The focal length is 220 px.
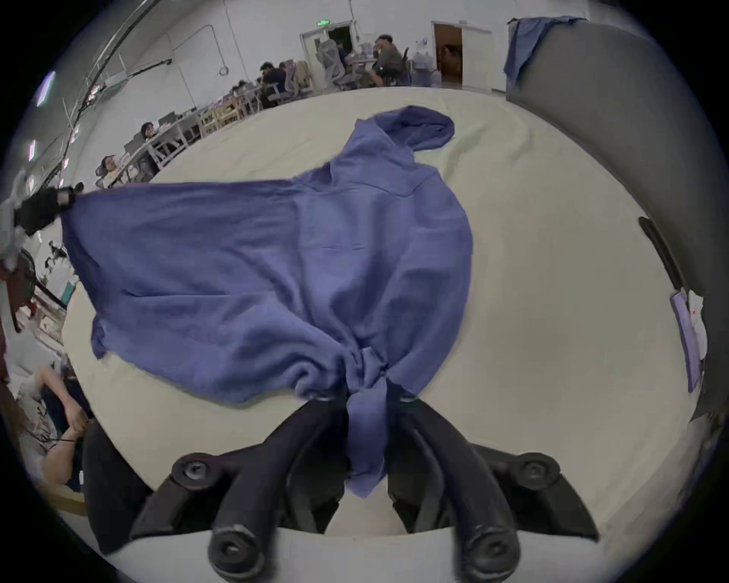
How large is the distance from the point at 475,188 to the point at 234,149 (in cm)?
63.8

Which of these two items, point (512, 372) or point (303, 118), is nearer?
point (512, 372)

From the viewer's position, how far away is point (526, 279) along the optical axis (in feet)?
0.479

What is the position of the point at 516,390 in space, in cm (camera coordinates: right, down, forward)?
(10.1, 6.6, 11.0)

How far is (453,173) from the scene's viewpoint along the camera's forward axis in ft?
0.753

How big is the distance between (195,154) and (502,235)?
45.95 inches

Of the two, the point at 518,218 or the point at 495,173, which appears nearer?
the point at 518,218

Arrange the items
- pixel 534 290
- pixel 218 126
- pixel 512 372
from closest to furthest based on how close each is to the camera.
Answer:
1. pixel 512 372
2. pixel 534 290
3. pixel 218 126

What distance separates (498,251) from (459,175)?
0.416 ft

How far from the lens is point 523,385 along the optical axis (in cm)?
11.0

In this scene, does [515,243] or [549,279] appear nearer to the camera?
[549,279]

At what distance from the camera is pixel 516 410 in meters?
0.104

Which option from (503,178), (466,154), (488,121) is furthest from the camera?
(488,121)

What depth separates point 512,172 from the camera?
0.749 feet

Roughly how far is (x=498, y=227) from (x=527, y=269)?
52 mm

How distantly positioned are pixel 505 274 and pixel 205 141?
147.3cm

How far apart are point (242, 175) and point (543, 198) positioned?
0.481 meters

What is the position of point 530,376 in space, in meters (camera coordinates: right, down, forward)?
(0.114, 0.058, 0.111)

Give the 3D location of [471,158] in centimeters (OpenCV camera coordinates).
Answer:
(15.5, -19.4, 25.1)

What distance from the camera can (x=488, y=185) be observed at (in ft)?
0.699

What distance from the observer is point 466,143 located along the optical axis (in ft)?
0.927

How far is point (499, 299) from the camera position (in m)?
0.144
